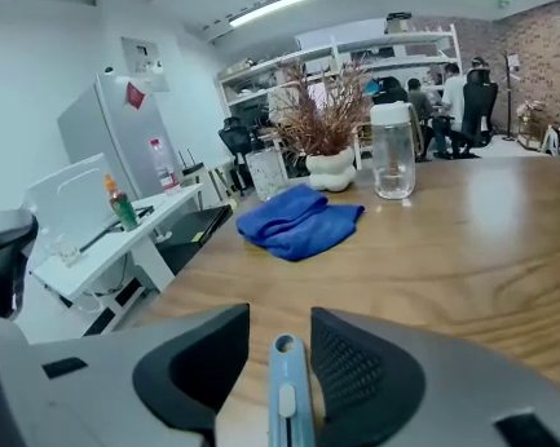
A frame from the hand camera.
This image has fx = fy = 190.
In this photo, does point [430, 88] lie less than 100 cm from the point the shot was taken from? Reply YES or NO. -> NO.
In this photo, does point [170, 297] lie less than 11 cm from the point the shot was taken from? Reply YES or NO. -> NO.
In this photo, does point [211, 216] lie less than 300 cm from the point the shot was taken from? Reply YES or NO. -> YES.
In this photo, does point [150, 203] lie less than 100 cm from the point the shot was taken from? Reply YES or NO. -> YES.
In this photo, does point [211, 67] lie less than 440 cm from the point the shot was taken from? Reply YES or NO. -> YES.
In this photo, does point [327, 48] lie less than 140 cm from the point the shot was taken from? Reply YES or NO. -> NO.
